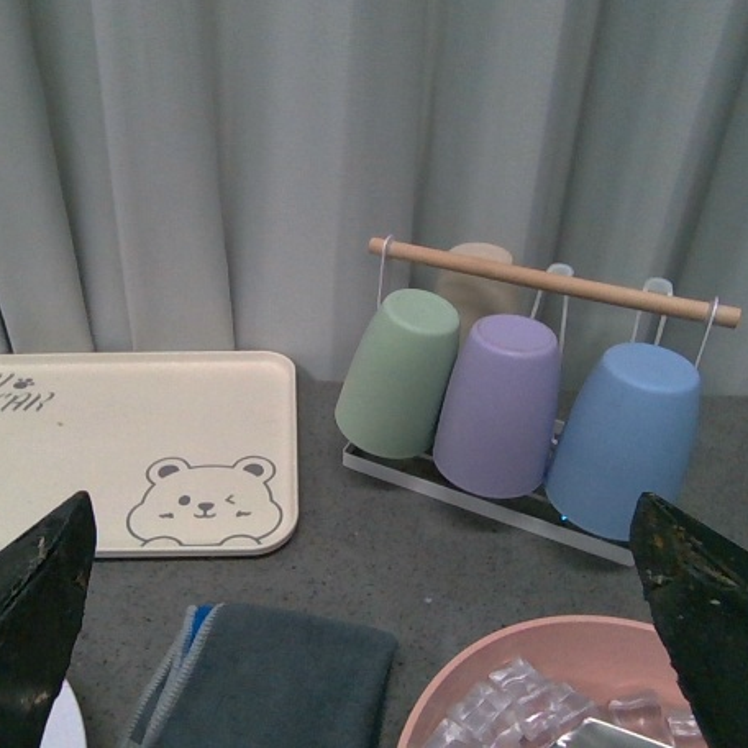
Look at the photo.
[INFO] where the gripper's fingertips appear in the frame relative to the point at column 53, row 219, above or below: Below
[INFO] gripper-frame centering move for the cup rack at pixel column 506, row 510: 14.5 centimeters right; 26.5 centimeters down
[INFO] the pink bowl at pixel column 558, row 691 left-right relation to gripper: Right
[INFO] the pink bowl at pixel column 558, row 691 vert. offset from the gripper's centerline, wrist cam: 20.8 centimeters down
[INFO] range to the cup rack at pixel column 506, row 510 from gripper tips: 41.5 centimeters
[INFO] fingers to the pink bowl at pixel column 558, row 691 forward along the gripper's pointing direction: 10.5 centimeters
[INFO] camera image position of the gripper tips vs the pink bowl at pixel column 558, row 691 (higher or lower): Higher
